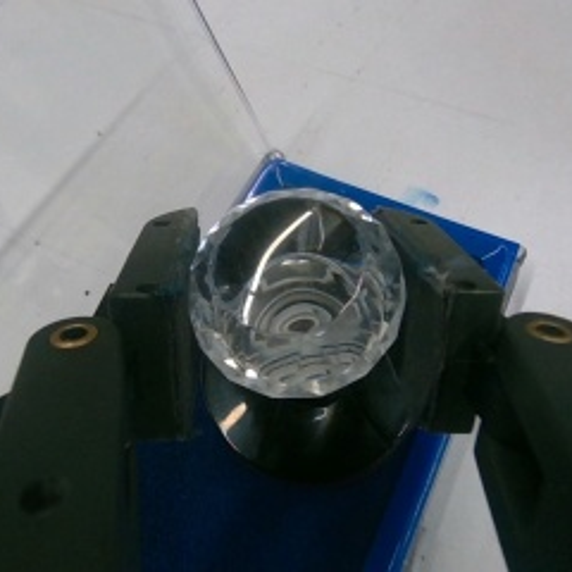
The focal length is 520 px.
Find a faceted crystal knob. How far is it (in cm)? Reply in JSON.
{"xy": [296, 280], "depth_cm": 9.9}
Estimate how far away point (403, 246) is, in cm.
9.7
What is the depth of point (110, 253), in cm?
17.9
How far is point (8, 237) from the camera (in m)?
0.186
